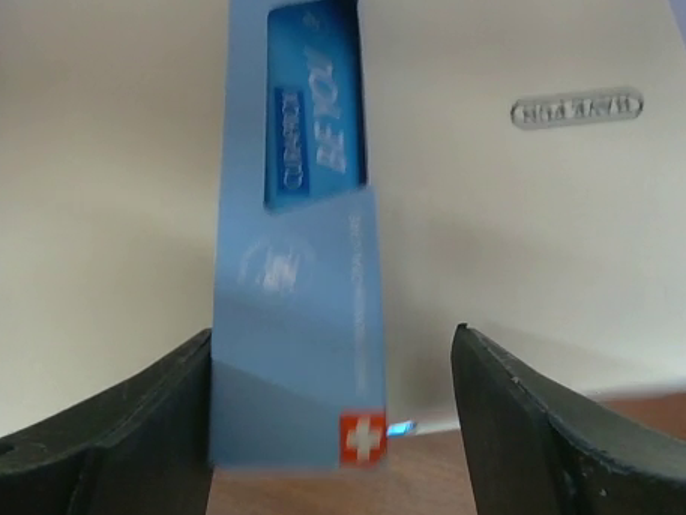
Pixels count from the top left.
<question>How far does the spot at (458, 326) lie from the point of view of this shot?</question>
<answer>approximately 0.153 m</answer>
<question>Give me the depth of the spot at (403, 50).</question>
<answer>approximately 0.194 m</answer>
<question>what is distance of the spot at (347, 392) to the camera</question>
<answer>approximately 0.124 m</answer>
